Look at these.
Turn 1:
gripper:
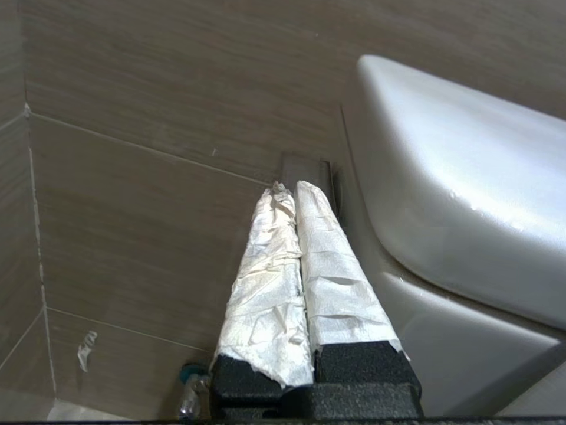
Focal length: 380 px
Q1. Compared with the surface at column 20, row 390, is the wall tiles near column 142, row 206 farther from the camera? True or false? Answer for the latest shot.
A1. false

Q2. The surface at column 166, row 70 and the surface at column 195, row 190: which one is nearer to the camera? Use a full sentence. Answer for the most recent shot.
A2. Looking at the surface at column 166, row 70 and the surface at column 195, row 190, the camera sits closer to the surface at column 166, row 70.

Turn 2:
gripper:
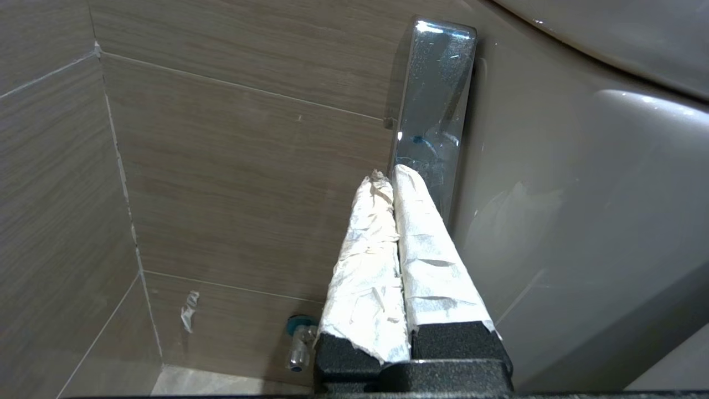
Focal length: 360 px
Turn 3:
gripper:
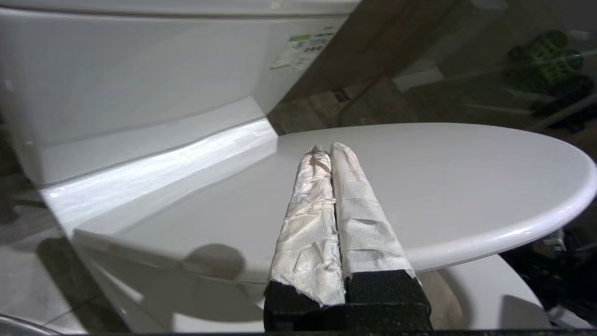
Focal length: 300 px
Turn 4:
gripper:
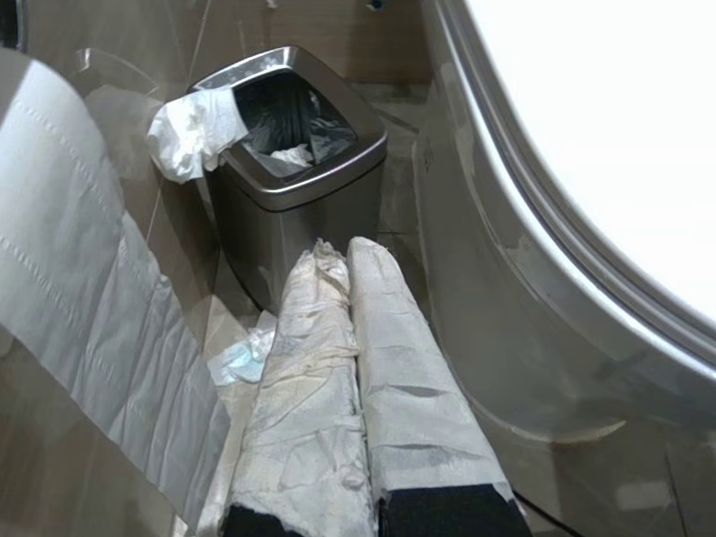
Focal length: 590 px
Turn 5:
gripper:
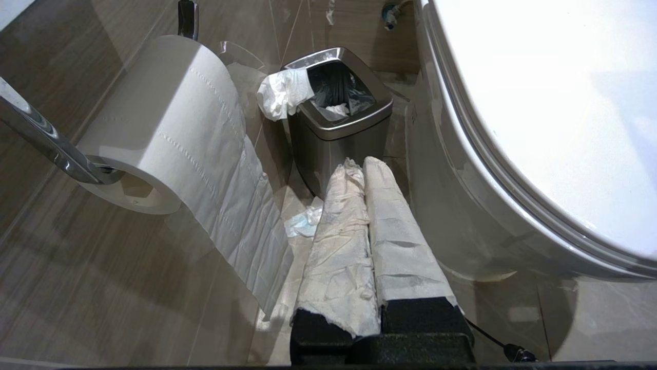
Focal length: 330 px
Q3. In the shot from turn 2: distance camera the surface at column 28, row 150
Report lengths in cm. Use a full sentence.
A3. The surface at column 28, row 150 has a depth from the camera of 34.1 cm.

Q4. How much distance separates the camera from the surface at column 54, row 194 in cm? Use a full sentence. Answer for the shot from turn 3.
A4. In camera coordinates, the surface at column 54, row 194 has a depth of 40.0 cm.

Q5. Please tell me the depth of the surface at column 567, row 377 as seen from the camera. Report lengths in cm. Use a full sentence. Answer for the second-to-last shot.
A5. The surface at column 567, row 377 has a depth from the camera of 52.3 cm.

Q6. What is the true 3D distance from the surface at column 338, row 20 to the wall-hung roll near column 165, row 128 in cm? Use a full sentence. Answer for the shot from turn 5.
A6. As the crow flies, the surface at column 338, row 20 to the wall-hung roll near column 165, row 128 is 96.9 cm.

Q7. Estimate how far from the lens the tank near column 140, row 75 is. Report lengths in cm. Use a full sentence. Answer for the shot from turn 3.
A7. Relative to the camera, the tank near column 140, row 75 sits at a depth of 31.0 cm.

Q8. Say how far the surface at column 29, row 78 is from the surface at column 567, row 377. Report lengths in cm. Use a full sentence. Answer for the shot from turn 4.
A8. The distance from the surface at column 29, row 78 to the surface at column 567, row 377 is 46.9 cm.

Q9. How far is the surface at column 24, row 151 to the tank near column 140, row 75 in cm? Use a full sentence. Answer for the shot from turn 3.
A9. The segment joining the surface at column 24, row 151 and the tank near column 140, row 75 has a length of 15.3 cm.

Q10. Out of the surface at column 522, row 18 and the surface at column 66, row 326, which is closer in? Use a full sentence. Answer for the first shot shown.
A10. Looking at the surface at column 522, row 18 and the surface at column 66, row 326, the camera sits closer to the surface at column 522, row 18.

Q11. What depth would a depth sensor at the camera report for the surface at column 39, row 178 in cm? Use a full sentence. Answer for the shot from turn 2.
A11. The range from the camera to the surface at column 39, row 178 is 35.9 cm.

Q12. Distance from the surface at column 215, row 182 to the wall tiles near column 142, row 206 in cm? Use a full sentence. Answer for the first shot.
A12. The Euclidean distance from the wall tiles near column 142, row 206 to the surface at column 215, row 182 measures 8.8 cm.

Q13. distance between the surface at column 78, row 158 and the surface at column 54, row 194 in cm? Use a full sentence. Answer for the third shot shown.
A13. The straight-line distance between the surface at column 78, row 158 and the surface at column 54, row 194 is 7.1 cm.

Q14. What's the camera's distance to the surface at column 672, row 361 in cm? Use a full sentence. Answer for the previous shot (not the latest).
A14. As far as I can tell, the surface at column 672, row 361 is 37.4 cm from the camera.

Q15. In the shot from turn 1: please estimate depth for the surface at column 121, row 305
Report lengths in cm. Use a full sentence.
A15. The surface at column 121, row 305 appears at a camera distance of 49.9 cm.

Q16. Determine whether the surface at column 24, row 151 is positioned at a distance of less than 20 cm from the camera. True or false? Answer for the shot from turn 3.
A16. false

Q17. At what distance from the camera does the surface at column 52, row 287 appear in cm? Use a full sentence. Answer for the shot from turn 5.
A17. The depth of the surface at column 52, row 287 is 22.1 cm.

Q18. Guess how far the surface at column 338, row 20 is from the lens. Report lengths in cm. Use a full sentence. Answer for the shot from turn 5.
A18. The depth of the surface at column 338, row 20 is 99.6 cm.

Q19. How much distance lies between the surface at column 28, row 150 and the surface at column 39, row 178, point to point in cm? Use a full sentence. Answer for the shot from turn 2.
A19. The Euclidean distance from the surface at column 28, row 150 to the surface at column 39, row 178 measures 3.2 cm.

